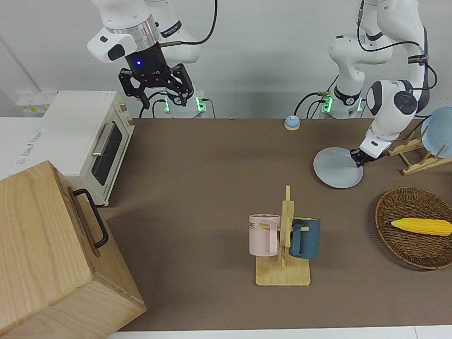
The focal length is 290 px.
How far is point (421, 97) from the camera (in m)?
0.87
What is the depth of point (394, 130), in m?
0.85
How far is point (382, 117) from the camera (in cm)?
85.1
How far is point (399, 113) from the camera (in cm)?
80.1
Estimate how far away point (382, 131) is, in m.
0.88
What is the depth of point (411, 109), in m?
0.80
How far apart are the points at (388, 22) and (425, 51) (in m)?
0.14
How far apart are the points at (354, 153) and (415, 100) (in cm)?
27.5
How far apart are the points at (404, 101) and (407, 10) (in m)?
0.25
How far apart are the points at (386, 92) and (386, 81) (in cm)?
4.9
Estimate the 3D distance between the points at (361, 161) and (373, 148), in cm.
16.8
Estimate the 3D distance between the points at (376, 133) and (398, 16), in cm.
32.8
